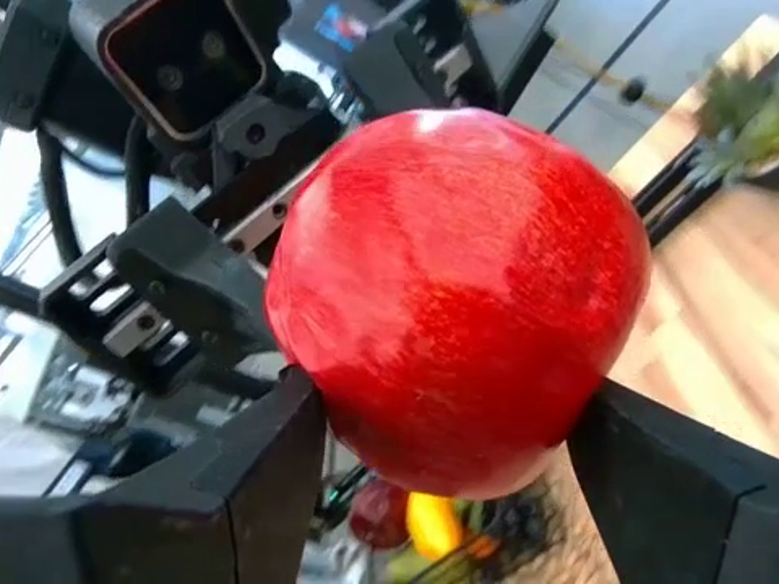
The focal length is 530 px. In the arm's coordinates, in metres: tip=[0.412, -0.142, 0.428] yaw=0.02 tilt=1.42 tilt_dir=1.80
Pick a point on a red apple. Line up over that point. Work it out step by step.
Red apple: pixel (460, 274)
Where the gripper would land: (450, 385)
Gap right in the picture ≈ 0.025 m
Gap up in the picture ≈ -0.006 m, ignoring height (the point only appears above the landing spot because of the viewpoint)
Picture right, in the arm's axes = (cos(yaw), sin(yaw)) = (cos(0.02), sin(0.02)) = (1.000, 0.020)
Picture up, in the arm's axes = (-sin(yaw), cos(yaw)) = (-0.020, 1.000)
Move = gap right * picture right + gap up * picture up = 0.025 * (1.000, 0.020) + (-0.006) * (-0.020, 1.000) = (0.025, -0.005) m
New position = tip + move = (0.412, -0.142) + (0.025, -0.005) = (0.437, -0.147) m
Distance to move = sqrt(0.025^2 + (-0.005)^2) = 0.025 m
Lined up before the move (within 0.02 m)? 0.025 >= 0.02, so no
